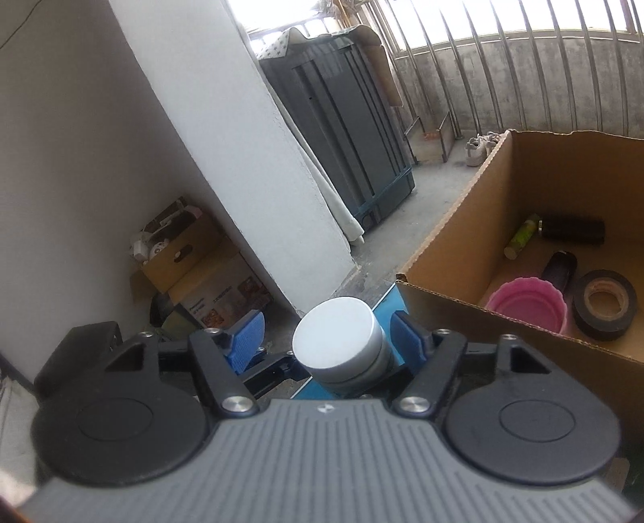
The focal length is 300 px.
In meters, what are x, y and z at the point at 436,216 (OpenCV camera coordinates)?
(0.447, -0.124, 1.166)

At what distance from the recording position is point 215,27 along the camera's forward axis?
62.7 centimetres

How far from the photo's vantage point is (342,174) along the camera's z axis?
1.090m

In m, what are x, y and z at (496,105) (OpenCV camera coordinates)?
(0.944, -0.784, 1.339)

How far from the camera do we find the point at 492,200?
8.94 inches

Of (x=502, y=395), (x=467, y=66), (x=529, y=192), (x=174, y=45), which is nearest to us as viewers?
(x=502, y=395)

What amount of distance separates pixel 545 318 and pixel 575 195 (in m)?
0.135

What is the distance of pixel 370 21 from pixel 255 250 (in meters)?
1.643

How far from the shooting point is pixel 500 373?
2.48 inches

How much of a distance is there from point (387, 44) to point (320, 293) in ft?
5.262

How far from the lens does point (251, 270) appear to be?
1.095 meters

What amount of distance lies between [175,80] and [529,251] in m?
0.819

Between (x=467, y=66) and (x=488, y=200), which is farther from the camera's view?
(x=467, y=66)

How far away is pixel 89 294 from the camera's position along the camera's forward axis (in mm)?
1051

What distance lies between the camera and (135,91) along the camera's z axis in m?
0.692

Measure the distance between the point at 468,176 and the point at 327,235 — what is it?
78.4 centimetres

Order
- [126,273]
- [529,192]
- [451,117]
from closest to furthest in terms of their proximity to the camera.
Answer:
[529,192] → [126,273] → [451,117]

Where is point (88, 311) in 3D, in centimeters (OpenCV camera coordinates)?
(-111.5, 30.5, 105.8)

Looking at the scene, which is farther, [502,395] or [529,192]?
[529,192]

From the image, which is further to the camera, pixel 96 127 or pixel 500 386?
pixel 96 127

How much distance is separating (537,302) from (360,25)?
3.738 ft

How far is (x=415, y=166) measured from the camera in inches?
62.11

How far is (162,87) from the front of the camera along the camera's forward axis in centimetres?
60.0
